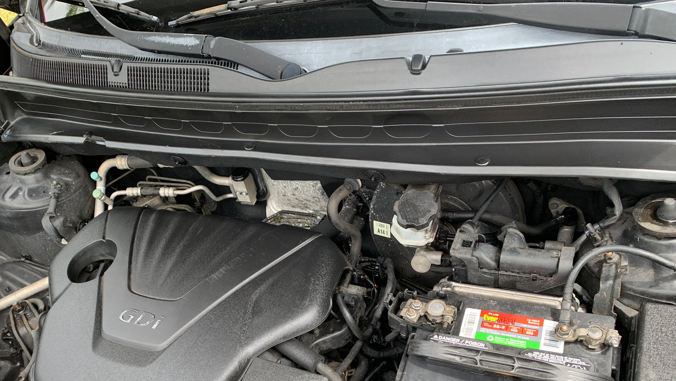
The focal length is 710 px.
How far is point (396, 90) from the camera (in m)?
0.823
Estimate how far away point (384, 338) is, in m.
1.019
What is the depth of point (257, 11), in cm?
98.3
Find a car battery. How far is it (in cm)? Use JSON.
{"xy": [507, 366], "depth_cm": 79.0}
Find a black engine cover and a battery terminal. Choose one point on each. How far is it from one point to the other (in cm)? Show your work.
Black engine cover: pixel (174, 313), depth: about 90.7 cm
Battery terminal: pixel (427, 311), depth: about 86.4 cm
Difference in the image plane: about 31.5 cm
Depth difference = 90.7 - 86.4 = 4.3 cm
Straight-line distance = sqrt(difference in the image plane^2 + depth difference^2) = sqrt(31.5^2 + 4.3^2) = 31.8 cm
